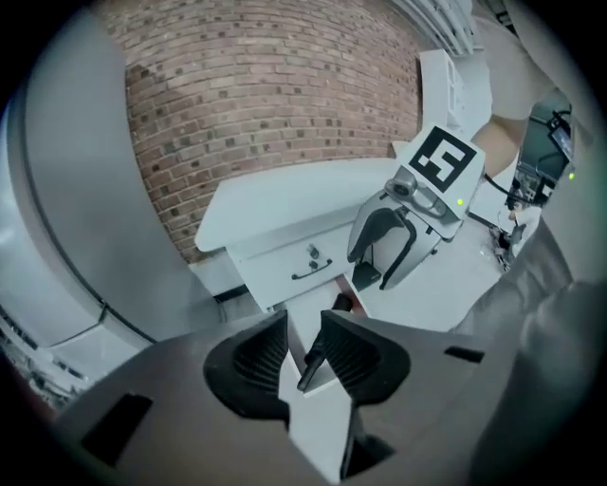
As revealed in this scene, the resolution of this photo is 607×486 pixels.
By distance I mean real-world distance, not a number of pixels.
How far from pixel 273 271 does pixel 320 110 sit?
86.3 cm

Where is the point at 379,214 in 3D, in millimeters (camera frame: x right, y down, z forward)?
(113, -41, 203)

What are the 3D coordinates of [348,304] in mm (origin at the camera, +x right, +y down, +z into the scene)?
(159, 230, 494)

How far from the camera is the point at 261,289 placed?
345 millimetres

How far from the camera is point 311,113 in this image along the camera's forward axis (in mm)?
619

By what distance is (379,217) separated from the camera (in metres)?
0.208

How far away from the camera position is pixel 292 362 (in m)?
0.352

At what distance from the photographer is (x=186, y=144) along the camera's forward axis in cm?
44.2

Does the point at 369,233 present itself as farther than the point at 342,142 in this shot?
No

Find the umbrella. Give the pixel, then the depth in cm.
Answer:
[317,352], 35.3 cm

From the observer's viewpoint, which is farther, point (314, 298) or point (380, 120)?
point (380, 120)

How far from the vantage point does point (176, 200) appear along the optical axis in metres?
0.532

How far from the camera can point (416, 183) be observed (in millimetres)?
141

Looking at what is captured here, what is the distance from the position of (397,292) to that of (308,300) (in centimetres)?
60.5

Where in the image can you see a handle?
[313, 271]

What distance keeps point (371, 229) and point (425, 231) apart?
8.4 centimetres

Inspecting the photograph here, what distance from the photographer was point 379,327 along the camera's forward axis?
0.066 metres

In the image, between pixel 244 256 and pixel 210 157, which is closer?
pixel 244 256

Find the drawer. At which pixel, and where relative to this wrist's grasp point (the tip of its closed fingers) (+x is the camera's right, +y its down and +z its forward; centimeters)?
[305, 327], offset (-0.7, 27.0, 38.9)

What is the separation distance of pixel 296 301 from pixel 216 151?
74.5cm
